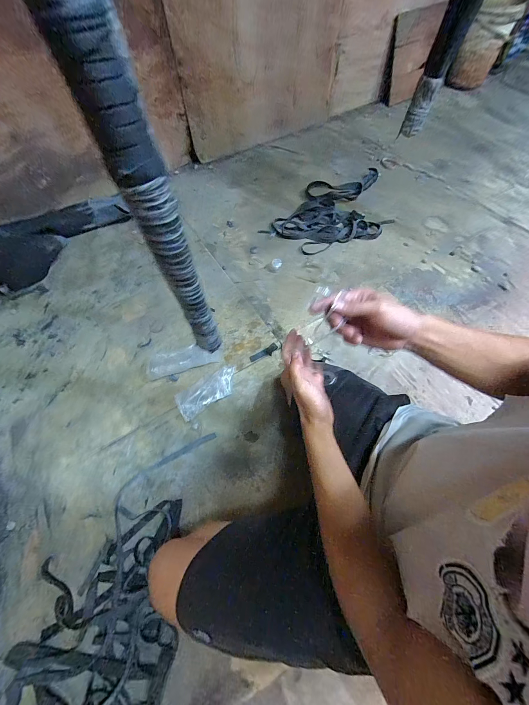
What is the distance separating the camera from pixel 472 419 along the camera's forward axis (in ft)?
2.616

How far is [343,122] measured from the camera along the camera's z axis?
172.7cm

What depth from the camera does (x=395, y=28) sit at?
5.518 feet

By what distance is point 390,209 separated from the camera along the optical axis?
130.7cm

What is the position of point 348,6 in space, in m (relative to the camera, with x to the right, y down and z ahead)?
(0.399, -1.650, 1.304)

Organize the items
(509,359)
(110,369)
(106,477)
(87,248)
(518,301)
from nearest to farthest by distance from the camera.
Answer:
1. (509,359)
2. (106,477)
3. (110,369)
4. (518,301)
5. (87,248)

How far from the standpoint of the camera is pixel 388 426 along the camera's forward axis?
49.1cm

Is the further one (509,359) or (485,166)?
(485,166)

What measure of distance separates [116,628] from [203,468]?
350 millimetres

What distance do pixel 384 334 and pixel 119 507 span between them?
0.765 m

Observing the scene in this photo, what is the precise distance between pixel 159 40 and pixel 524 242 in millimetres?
1687

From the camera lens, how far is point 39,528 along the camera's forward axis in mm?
692

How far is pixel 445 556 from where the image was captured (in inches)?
9.62

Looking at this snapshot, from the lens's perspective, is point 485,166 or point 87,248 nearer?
point 87,248

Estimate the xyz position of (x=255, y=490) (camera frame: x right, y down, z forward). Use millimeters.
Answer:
(-23, 364, 723)

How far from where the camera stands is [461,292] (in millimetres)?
1031

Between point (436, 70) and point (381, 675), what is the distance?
141.6 cm

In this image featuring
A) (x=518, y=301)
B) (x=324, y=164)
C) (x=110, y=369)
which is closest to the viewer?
(x=110, y=369)

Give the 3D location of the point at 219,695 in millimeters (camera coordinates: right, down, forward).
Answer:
(-90, 685, 545)

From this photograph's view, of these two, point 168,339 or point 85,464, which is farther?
point 168,339

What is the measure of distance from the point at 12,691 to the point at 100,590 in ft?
0.667

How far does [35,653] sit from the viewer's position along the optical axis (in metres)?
0.573

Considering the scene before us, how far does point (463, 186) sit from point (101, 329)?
1.871 metres
